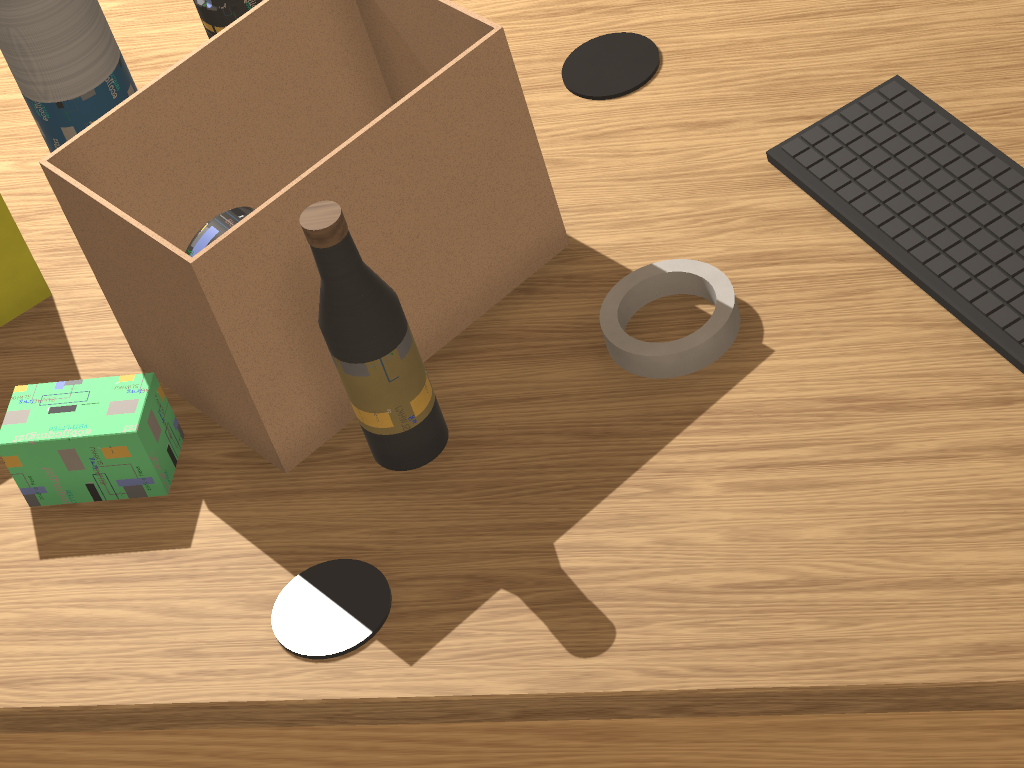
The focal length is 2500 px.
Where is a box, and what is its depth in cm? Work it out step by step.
Location: (91, 440)
Edges: (86, 379), (97, 500)
Size in the image = √((97 - 86)² + (500 - 379)²) = 121 px
True size ≈ 9.3 cm
Distance from the camera = focal length × true size / size in the image = 2500 × 9.3 / 121 = 192.1 cm
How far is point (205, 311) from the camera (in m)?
1.780
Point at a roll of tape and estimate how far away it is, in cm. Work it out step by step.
Location: (679, 350)
Edges: (603, 335), (736, 302)
Size in the image = √((736 - 603)² + (335 - 302)²) = 137 px
True size ≈ 10.2 cm
Distance from the camera = focal length × true size / size in the image = 2500 × 10.2 / 137 = 186.1 cm
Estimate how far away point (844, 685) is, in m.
1.622
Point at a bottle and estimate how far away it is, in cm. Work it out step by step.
Location: (373, 348)
Edges: (329, 350), (406, 319)
Size in the image = √((406 - 329)² + (350 - 319)²) = 83 px
True size ≈ 5.9 cm
Distance from the camera = focal length × true size / size in the image = 2500 × 5.9 / 83 = 177.7 cm
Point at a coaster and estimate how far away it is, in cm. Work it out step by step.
Location: (331, 609)
Edges: (276, 636), (386, 581)
Size in the image = √((386 - 276)² + (636 - 581)²) = 123 px
True size ≈ 8.7 cm
Distance from the camera = focal length × true size / size in the image = 2500 × 8.7 / 123 = 176.8 cm
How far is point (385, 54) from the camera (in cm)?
201.9
